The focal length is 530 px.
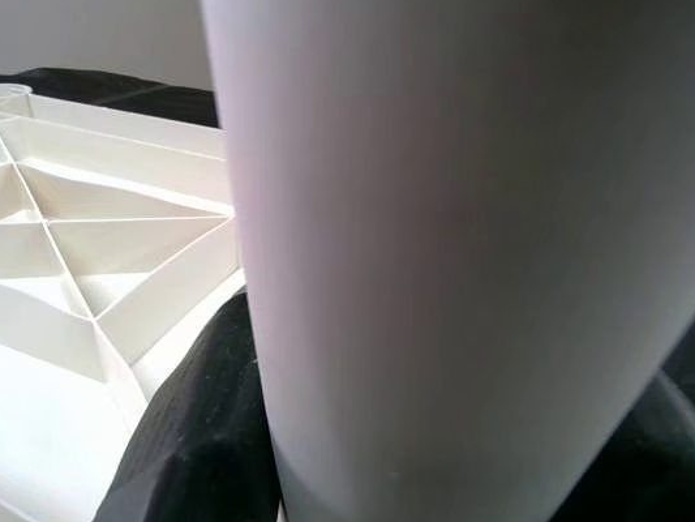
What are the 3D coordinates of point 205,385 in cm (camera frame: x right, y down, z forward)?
(-1.7, 1.4, 6.2)

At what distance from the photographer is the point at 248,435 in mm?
59

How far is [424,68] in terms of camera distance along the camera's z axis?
0.039 metres

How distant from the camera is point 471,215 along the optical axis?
45 millimetres

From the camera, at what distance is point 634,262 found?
4.8 centimetres

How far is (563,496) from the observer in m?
0.062

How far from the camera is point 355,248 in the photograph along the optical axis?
4.9cm

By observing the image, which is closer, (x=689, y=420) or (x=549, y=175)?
(x=549, y=175)

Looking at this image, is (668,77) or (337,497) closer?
(668,77)

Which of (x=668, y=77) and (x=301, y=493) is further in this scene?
(x=301, y=493)

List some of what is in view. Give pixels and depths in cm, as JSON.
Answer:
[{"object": "held leg", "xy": [457, 191], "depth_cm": 4.4}]

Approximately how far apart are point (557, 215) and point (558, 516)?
0.039 metres

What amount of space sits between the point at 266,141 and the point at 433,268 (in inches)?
0.77

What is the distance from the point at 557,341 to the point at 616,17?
0.099 feet

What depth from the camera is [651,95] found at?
0.128 feet

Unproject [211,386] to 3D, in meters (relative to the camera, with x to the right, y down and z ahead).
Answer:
(-0.016, 0.015, 0.062)

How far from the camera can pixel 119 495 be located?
0.186 feet
